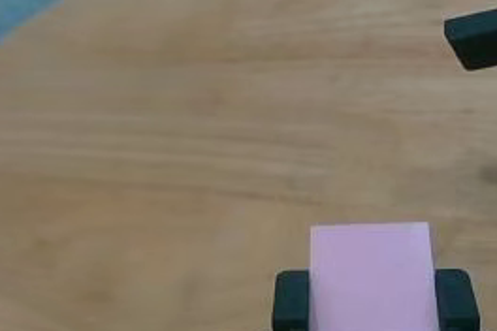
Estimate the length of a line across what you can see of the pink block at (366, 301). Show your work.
Real size ≈ 2.9 cm
Edges: (312, 303), (436, 300)
Size in the image = √((436 − 312)² + (303 − 300)²) = 124 px
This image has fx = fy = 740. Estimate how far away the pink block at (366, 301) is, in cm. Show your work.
Depth = focal length × real size / size in the image = 740 × 2.9 / 124 = 17.3 cm
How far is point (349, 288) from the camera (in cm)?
17.5
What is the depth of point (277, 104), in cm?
37.4
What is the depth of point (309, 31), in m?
0.401
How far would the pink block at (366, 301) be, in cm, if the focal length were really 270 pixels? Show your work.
Depth = focal length × real size / size in the image = 270 × 2.9 / 124 = 6.3 cm
